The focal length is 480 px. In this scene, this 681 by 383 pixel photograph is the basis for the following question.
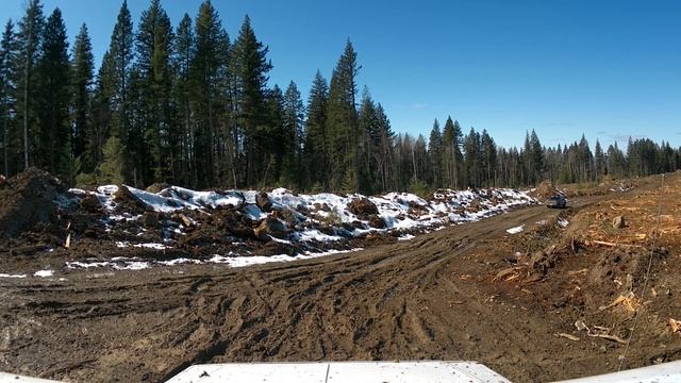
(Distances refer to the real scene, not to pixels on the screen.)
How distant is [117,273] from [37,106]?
1454 inches

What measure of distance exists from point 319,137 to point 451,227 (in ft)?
139

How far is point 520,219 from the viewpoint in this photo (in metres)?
25.6

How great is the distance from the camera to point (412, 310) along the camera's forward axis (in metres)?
7.79

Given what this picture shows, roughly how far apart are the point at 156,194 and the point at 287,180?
56.7 ft

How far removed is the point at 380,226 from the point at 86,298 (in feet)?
46.4

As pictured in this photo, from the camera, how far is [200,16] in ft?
137

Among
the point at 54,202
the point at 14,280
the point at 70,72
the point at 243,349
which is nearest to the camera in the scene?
the point at 243,349

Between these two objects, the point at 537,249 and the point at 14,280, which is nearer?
the point at 14,280

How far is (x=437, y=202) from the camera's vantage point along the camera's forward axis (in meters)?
30.1

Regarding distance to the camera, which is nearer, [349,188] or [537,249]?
[537,249]

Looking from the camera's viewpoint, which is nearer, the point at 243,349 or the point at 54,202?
the point at 243,349

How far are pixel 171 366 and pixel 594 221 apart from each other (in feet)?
33.8

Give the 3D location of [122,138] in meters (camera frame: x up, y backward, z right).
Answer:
(4.48, -40.97, -18.53)

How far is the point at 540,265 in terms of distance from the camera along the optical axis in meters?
8.91

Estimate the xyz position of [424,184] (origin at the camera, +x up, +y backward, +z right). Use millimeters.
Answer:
(508, -35375, 6140)

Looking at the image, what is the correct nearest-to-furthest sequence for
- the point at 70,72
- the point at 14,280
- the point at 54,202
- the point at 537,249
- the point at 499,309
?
the point at 499,309, the point at 14,280, the point at 537,249, the point at 54,202, the point at 70,72

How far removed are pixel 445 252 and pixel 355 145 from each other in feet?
101

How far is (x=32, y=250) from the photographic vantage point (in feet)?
38.8

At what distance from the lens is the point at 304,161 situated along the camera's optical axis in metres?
65.8

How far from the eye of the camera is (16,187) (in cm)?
1375

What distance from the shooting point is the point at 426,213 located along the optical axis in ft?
86.2

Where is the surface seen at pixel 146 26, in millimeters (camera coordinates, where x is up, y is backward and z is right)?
(15387, -44750, -18059)
